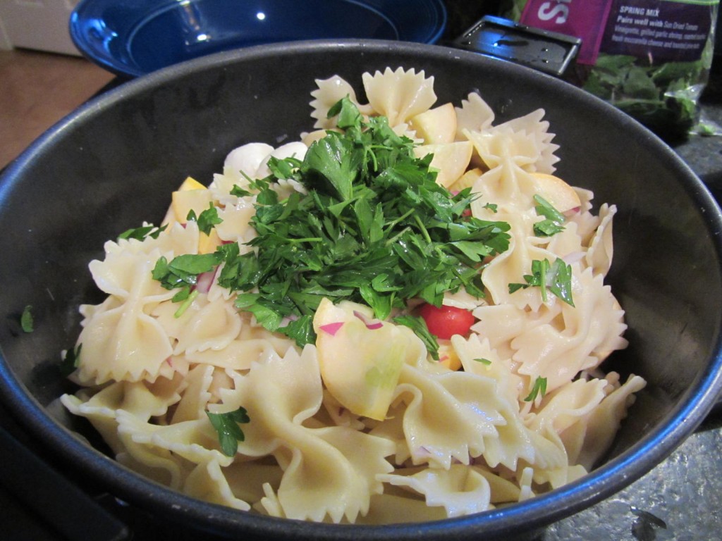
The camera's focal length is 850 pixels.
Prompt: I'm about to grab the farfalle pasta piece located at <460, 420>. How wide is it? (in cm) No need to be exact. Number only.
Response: 3

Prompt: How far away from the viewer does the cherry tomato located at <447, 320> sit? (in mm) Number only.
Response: 281

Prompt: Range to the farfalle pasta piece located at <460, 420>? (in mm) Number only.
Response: 256

